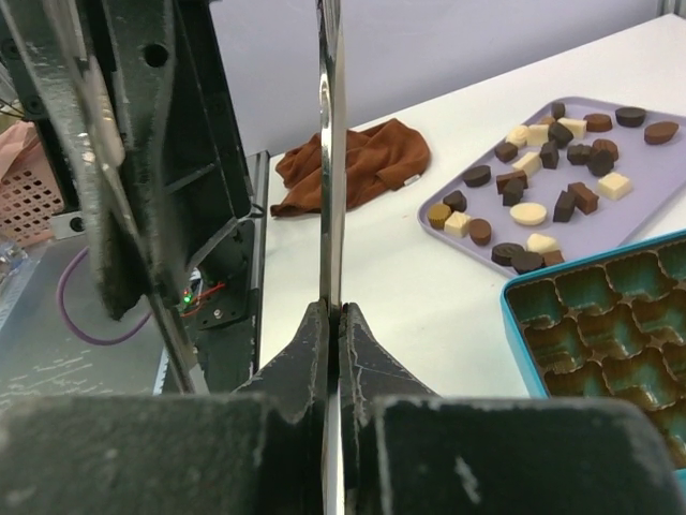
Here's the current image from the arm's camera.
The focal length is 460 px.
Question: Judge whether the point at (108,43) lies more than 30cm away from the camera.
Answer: No.

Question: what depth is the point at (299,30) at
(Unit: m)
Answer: Roughly 0.742m.

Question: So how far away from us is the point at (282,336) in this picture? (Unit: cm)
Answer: Roughly 53.6cm.

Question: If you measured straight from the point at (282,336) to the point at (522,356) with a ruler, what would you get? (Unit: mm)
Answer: Roughly 272mm.

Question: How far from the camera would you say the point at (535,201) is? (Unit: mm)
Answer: Roughly 544mm.

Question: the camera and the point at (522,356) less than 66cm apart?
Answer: Yes.

